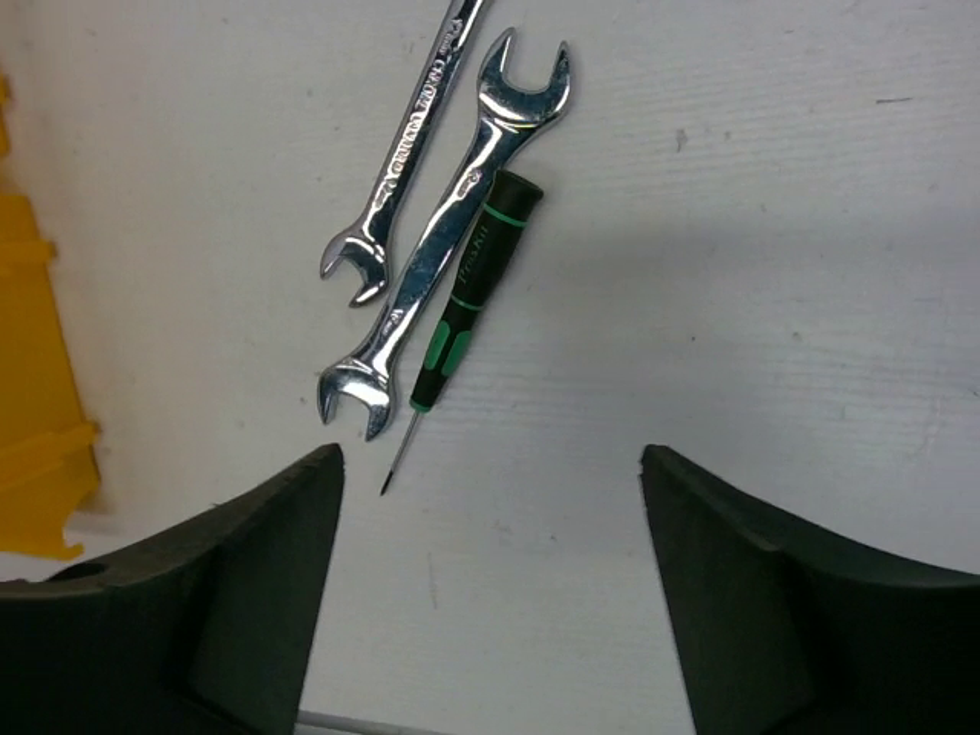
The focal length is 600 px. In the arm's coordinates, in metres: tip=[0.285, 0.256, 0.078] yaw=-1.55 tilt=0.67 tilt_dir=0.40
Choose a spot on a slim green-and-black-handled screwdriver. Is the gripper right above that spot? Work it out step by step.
Slim green-and-black-handled screwdriver: at (512, 199)
Spot straight below the gripper: (557, 382)
Offset right in the image ≈ -0.014 m
Offset up in the image ≈ 0.067 m
Image right, in the arm's axes = (cos(yaw), sin(yaw)) = (cos(-1.55), sin(-1.55)) = (0.021, -1.000)
Image up, in the arm's axes = (-sin(yaw), cos(yaw)) = (1.000, 0.021)
Move = offset right × image right + offset up × image up = -0.014 × (0.021, -1.000) + 0.067 × (1.000, 0.021) = (0.067, 0.015) m
Target = tip + move = (0.285, 0.256) + (0.067, 0.015) = (0.352, 0.271) m
Length of the move = √(0.067² + 0.015²) = 0.069 m
Lined up (within 0.02 m)? 0.069 ≥ 0.02, so no
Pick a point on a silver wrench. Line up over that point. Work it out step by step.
Silver wrench: at (515, 114)
Spot straight below the gripper: (557, 382)
Offset right in the image ≈ -0.015 m
Offset up in the image ≈ 0.097 m
Image right, in the arm's axes = (cos(yaw), sin(yaw)) = (cos(-1.55), sin(-1.55)) = (0.021, -1.000)
Image up, in the arm's axes = (-sin(yaw), cos(yaw)) = (1.000, 0.021)
Move = offset right × image right + offset up × image up = -0.015 × (0.021, -1.000) + 0.097 × (1.000, 0.021) = (0.097, 0.017) m
Target = tip + move = (0.285, 0.256) + (0.097, 0.017) = (0.382, 0.273) m
Length of the move = √(0.097² + 0.017²) = 0.098 m
Lined up to begin with (within 0.02 m)? 0.098 ≥ 0.02, so no
